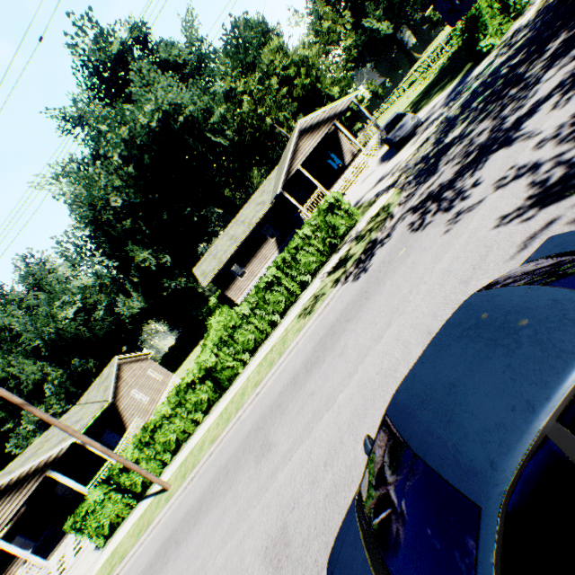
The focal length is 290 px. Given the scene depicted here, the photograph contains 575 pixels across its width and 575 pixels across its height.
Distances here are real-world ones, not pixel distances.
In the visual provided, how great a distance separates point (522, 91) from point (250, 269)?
2326 centimetres

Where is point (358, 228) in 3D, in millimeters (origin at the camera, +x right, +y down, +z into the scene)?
(3418, -2816, 13758)

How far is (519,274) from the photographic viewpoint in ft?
9.34

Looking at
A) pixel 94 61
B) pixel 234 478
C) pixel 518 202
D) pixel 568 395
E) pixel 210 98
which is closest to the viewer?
pixel 568 395

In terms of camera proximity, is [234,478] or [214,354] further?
[214,354]

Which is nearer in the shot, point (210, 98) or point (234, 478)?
point (234, 478)

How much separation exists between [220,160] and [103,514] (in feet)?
153

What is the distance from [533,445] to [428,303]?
465 cm

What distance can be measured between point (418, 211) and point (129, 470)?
57.6 feet

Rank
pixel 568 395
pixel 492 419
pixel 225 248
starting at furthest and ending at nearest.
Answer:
pixel 225 248, pixel 492 419, pixel 568 395

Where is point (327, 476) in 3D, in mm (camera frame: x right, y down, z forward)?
(721, 3412, 5188)

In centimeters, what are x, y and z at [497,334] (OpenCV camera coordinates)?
(170, 38, 233)

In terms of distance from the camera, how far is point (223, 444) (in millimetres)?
10242

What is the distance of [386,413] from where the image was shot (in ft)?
9.67

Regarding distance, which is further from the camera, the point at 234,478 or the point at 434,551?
the point at 234,478

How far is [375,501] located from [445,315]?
375 centimetres

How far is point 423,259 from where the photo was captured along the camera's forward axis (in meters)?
7.38

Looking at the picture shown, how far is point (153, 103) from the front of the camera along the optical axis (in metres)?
34.3

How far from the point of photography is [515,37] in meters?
13.6

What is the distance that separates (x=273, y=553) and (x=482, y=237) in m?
7.23

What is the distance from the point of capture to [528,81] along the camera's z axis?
9.21 meters

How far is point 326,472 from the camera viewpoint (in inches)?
208

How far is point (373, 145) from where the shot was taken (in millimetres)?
25234
